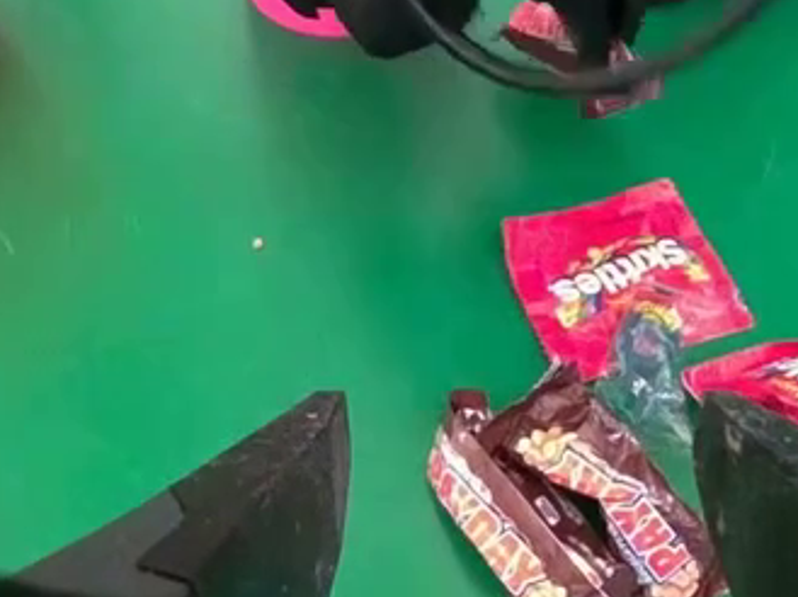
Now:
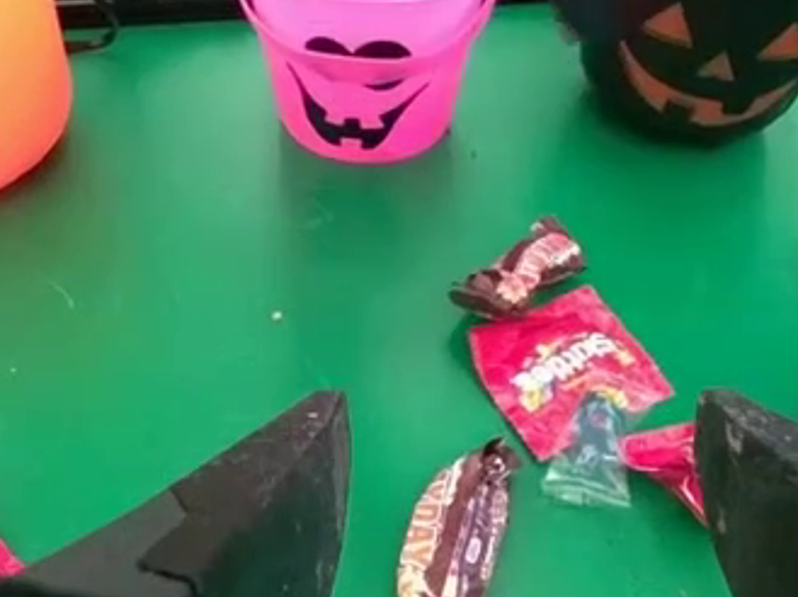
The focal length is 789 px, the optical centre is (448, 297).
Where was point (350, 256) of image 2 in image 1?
[342, 158]
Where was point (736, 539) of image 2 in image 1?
on the gripper
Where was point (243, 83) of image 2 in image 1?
out of view
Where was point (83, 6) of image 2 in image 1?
out of view
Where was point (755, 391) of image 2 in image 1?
out of view
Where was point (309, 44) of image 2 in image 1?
out of view
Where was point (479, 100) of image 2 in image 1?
out of view
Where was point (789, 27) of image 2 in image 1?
out of view
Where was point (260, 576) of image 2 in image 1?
on the gripper
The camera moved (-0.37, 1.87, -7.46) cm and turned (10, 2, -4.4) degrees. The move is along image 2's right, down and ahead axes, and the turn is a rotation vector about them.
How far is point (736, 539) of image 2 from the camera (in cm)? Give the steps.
In image 1: it moves with the camera, so can't triangulate
Depth ≈ 9.4 cm
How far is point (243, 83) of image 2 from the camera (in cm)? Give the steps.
In image 1: out of view, so can't triangulate
Depth ≈ 52.6 cm
